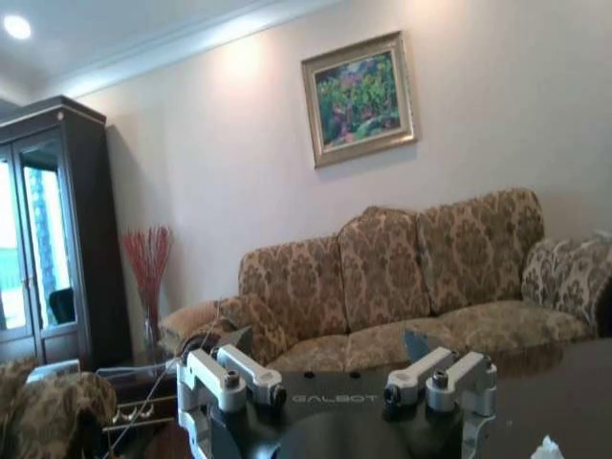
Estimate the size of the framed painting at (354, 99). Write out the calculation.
True size ≈ 77.7 cm
Opposite edges: (308, 106), (408, 92)
Size in pixels = √((408 − 308)² + (106 − 92)²) = 101 px
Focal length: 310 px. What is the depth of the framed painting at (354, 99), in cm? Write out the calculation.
Depth = focal length × true size / size in pixels = 310 × 77.7 / 101 = 238.5 cm
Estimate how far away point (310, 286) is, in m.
2.144
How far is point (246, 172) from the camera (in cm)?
257.8
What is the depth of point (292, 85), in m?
2.527
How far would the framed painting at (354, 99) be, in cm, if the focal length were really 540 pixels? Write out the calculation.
Depth = focal length × true size / size in pixels = 540 × 77.7 / 101 = 415.4 cm
